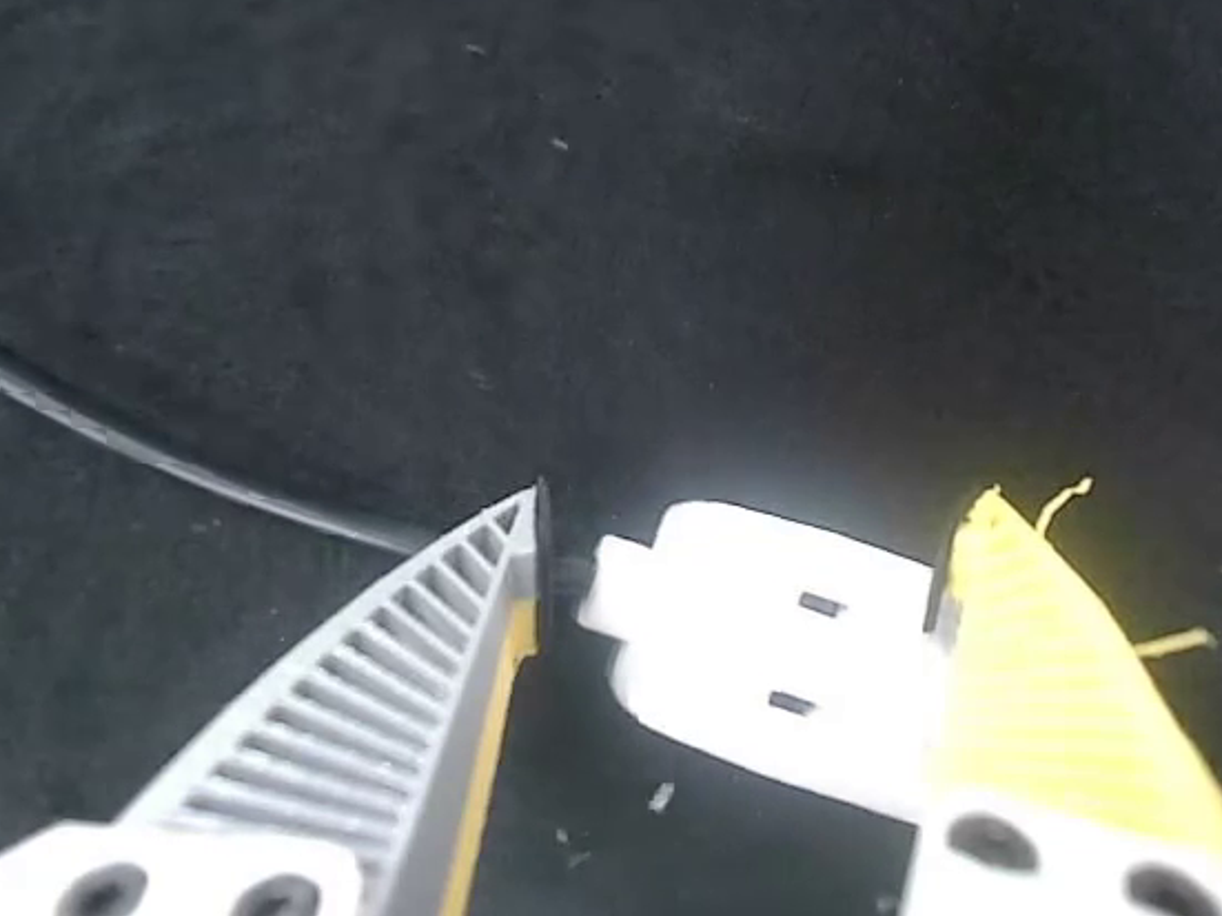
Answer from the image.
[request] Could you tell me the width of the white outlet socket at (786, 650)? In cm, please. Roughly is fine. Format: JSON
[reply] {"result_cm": 3}
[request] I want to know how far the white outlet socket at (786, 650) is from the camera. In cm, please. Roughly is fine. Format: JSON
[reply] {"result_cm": 13}
